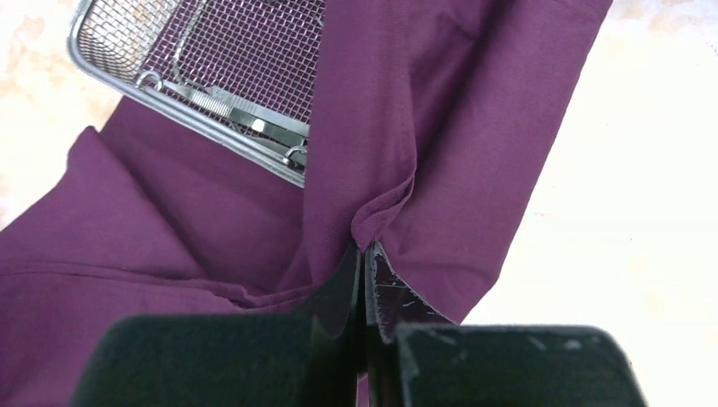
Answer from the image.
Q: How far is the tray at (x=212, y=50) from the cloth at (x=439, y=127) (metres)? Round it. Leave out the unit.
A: 0.20
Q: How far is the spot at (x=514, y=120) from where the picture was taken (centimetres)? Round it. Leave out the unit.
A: 23
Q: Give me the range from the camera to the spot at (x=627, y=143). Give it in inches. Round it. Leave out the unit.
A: 10
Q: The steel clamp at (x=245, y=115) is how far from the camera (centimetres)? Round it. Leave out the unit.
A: 28
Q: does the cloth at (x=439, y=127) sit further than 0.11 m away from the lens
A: Yes.
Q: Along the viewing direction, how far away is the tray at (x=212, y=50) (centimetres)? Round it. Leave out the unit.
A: 29
